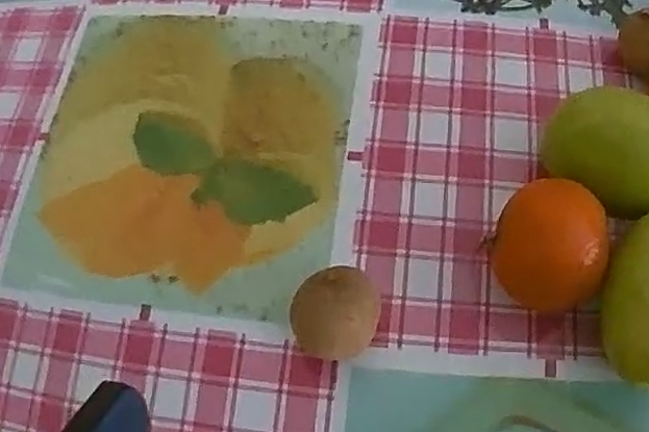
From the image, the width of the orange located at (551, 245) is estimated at 38 mm.
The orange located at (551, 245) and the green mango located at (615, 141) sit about 44 mm from each other.
